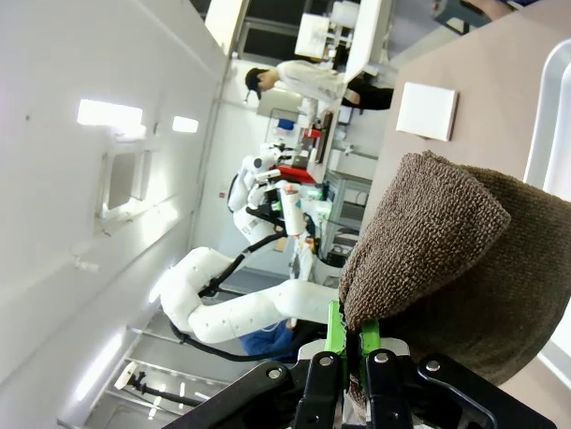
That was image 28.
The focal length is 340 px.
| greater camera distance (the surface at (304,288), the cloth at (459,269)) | the surface at (304,288) |
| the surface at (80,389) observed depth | 2.37 m |
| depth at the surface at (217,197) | 5.42 m |
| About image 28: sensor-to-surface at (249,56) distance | 5.44 m |
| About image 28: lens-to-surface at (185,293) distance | 0.94 m |
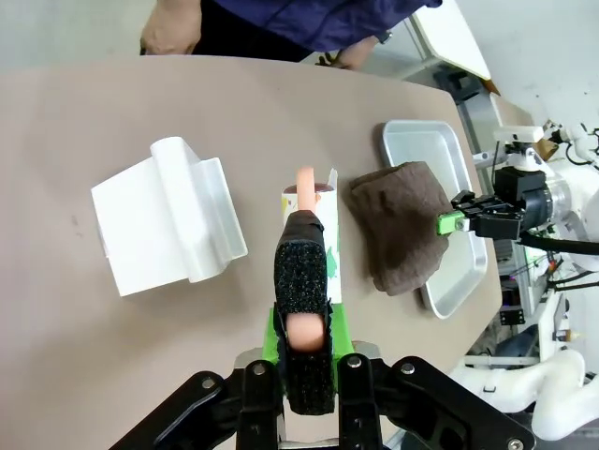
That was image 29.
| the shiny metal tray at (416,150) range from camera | 0.63 m |
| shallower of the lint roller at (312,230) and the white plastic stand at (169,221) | the lint roller |
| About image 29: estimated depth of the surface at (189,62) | 0.34 m |
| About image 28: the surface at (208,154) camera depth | 5.41 m |
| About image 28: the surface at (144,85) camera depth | 2.90 m |
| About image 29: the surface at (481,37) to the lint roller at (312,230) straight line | 3.93 m |
